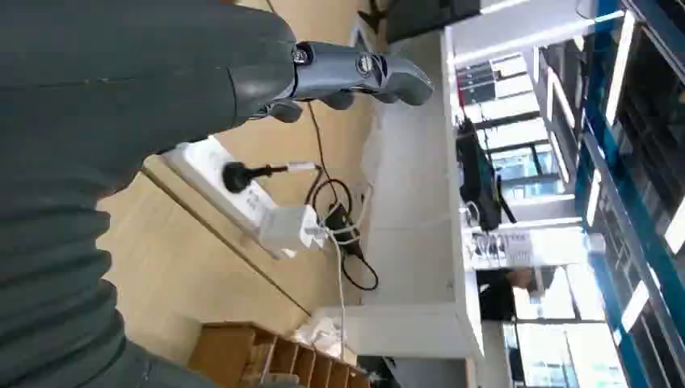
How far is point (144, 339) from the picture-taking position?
0.320 metres

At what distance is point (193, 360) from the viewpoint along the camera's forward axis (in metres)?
0.359

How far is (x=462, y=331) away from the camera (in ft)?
1.830
